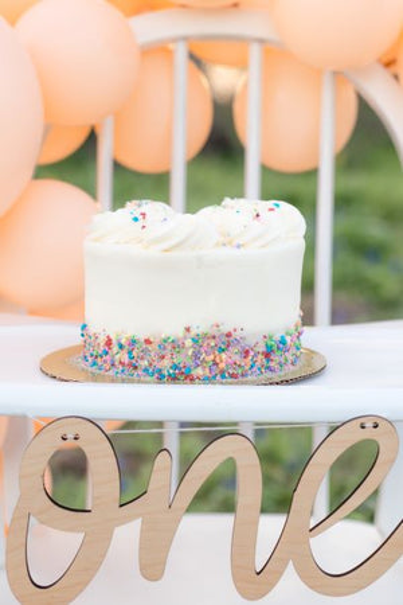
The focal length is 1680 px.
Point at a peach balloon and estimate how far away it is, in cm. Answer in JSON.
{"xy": [294, 113], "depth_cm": 152.4}
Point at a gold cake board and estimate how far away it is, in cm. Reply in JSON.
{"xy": [81, 374], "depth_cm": 121.0}
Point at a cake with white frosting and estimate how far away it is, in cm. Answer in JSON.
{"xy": [195, 291], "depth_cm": 120.2}
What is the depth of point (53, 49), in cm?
138.1
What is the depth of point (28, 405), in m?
1.15
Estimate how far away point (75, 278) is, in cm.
141.5
